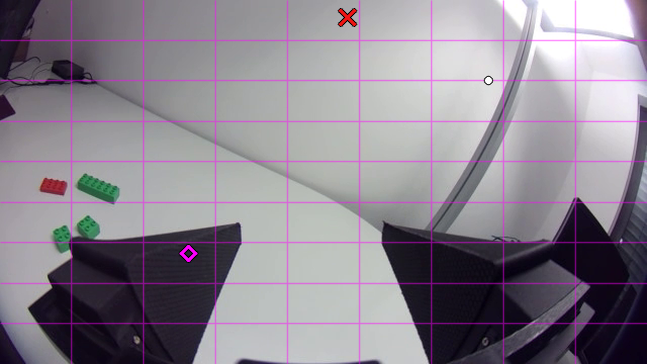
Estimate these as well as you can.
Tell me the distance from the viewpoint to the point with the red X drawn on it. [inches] 25.5
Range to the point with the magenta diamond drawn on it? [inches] 2.5
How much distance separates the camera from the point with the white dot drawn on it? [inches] 28.1
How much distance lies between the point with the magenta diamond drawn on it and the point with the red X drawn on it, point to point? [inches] 31.9
